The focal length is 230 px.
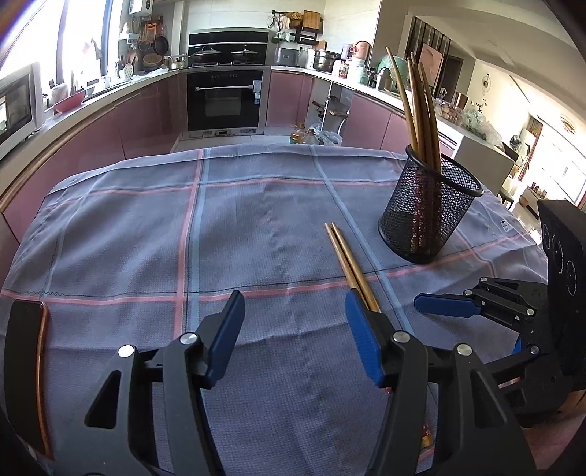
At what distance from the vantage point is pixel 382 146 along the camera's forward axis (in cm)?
102.6

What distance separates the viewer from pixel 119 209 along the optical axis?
0.647ft

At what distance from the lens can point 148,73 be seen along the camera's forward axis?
136.0cm

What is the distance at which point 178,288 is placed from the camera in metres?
0.15

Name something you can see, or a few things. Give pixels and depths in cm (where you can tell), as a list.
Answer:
- dark phone-like slab [28,366]
- oven [223,99]: 188.5 cm
- checked blue cloth [238,227]: 20.9 cm
- black mesh holder [429,216]

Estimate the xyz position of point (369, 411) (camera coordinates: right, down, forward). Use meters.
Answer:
(0.048, 0.113, 0.108)

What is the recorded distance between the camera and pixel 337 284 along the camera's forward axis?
0.596ft

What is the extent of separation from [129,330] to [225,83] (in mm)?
2350

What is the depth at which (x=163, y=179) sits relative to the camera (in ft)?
0.81

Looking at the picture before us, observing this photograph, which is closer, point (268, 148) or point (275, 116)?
point (268, 148)

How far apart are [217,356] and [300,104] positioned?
8.199 feet

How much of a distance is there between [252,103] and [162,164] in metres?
2.17

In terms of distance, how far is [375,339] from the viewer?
0.242 ft

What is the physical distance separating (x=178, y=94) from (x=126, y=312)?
7.701ft

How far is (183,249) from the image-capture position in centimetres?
17.9

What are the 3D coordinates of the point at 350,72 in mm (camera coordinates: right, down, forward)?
(443, -1315, 1411)

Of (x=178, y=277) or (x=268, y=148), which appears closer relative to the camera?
(x=178, y=277)

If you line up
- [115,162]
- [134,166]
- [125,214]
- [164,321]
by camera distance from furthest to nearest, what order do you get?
[115,162] → [134,166] → [125,214] → [164,321]
